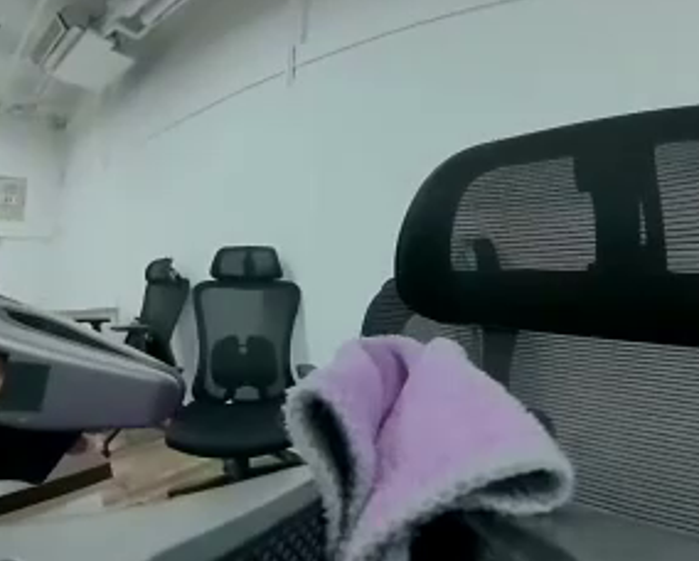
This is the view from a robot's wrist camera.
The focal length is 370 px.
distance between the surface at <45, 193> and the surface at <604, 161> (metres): 5.55
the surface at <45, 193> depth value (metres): 3.96
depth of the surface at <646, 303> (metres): 0.22
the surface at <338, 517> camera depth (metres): 0.08
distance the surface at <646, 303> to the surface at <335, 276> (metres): 1.45
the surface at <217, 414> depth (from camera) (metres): 1.45
